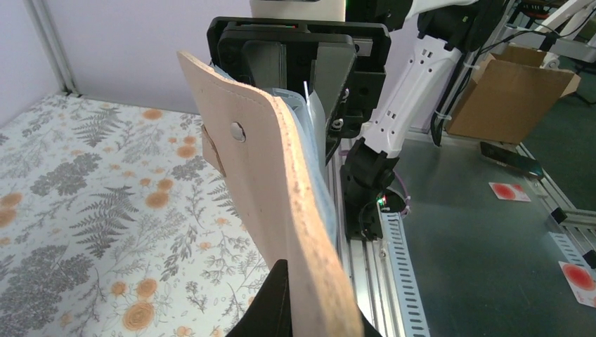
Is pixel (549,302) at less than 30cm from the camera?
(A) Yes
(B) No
B
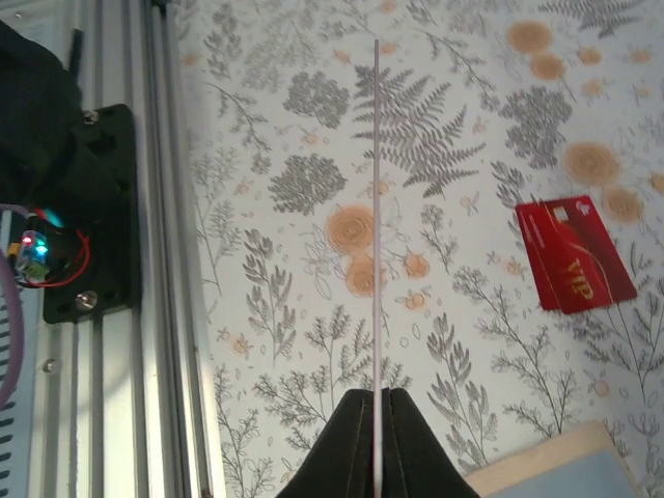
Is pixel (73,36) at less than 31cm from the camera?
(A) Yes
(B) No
B
